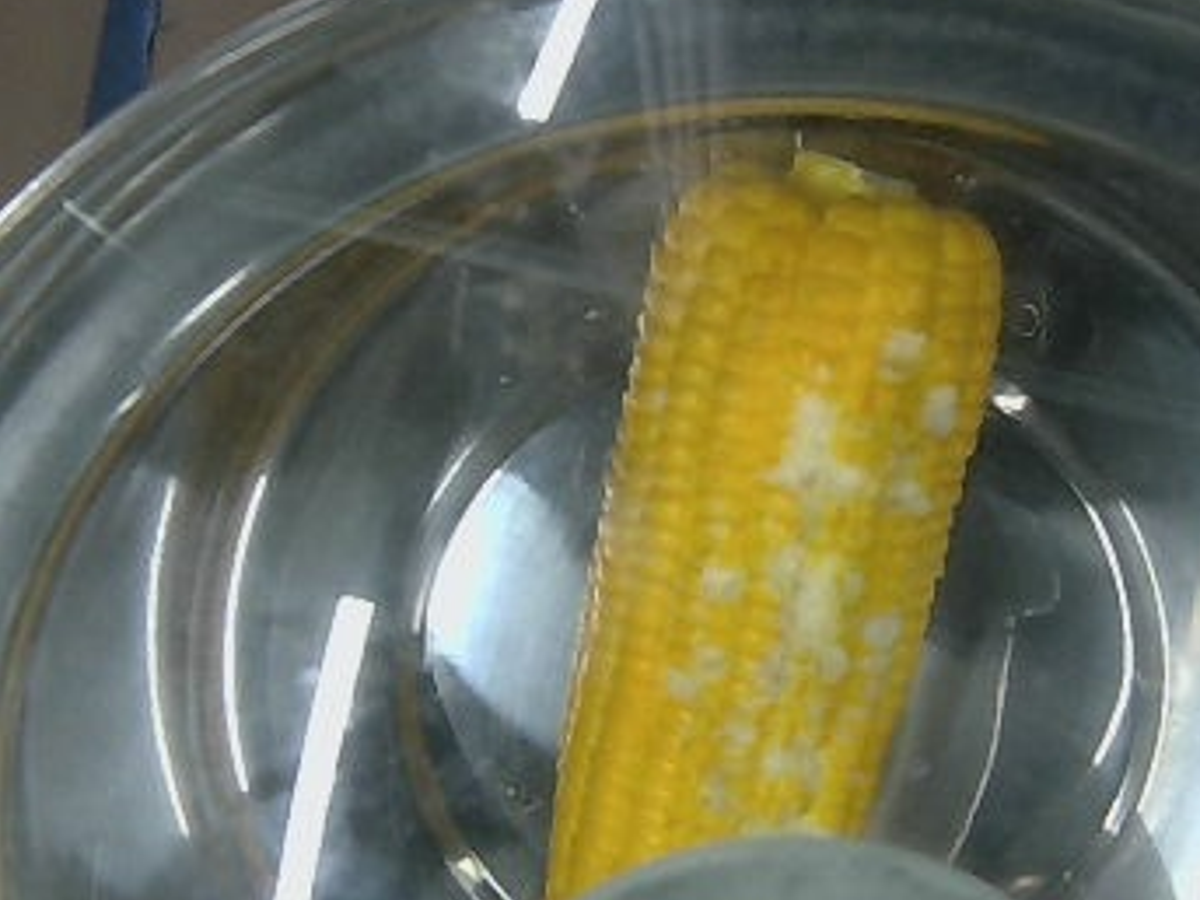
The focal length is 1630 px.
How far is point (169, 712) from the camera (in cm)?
23.9
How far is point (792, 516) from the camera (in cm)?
22.0
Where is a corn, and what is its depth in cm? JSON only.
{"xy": [813, 358], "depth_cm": 21.7}
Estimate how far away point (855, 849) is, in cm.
15.6
